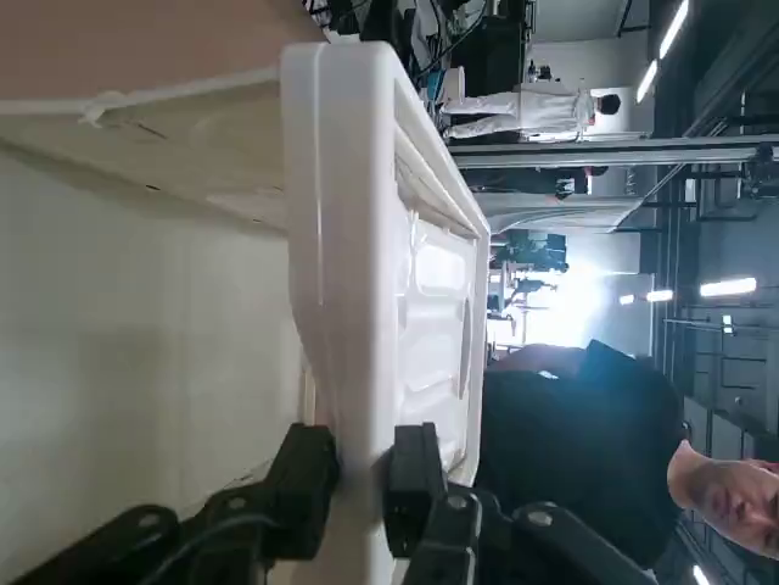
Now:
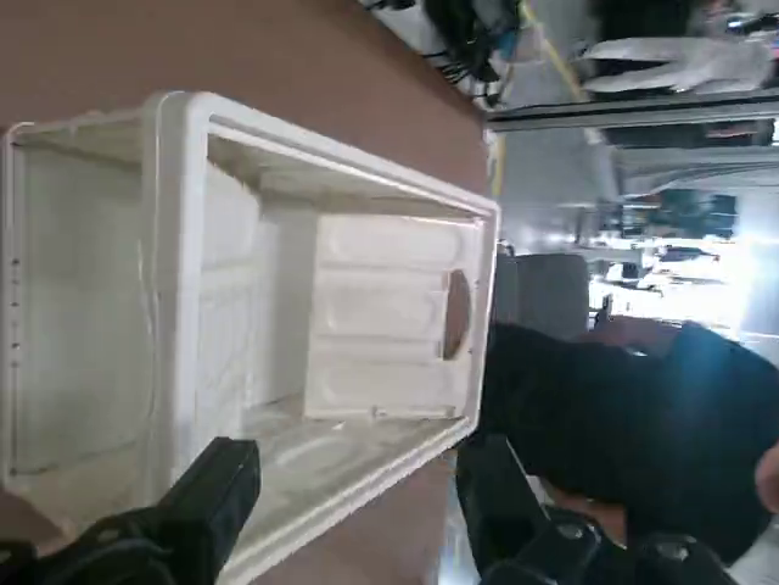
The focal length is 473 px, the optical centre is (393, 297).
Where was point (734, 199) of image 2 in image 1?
[564, 237]
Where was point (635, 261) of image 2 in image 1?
[497, 293]
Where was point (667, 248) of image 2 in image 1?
[518, 280]
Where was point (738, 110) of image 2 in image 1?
[634, 153]
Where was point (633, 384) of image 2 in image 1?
[555, 405]
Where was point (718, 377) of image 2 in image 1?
[625, 390]
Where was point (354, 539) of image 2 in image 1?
out of view
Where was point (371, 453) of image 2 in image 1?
hidden
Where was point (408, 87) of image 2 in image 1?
hidden
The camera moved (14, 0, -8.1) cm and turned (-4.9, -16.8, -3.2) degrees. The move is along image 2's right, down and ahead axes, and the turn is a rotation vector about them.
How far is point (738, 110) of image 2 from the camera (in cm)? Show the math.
Same point in image 1: (634, 153)
Lens distortion: small
Without the rotation = (634, 153) rotated by (4.9, 16.8, 3.2) degrees = (873, 88)
Shift in x = 873 - 738 = 135 px
Pixels from centre = 873 - 393 = 480 px
Depth = (focal length × move right - pixels from centre × move ahead) / shift = (473 × 14 - 480 × (-8.1)) / 135 = (6622 - (-3888)) / 135 = 10510 / 135 = 77.9 cm
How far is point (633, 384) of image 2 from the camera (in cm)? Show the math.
Same point in image 1: (555, 405)
Lens distortion: small
Without the rotation = (555, 405) rotated by (4.9, 16.8, 3.2) degrees = (721, 391)
Shift in x = 721 - 633 = 88 px
Pixels from centre = 721 - 393 = 328 px
Depth = (focal length × move right - pixels from centre × move ahead) / shift = (473 × 14 - 328 × (-8.1)) / 88 = (6622 - (-2656.8)) / 88 = 9278.8 / 88 = 105.4 cm
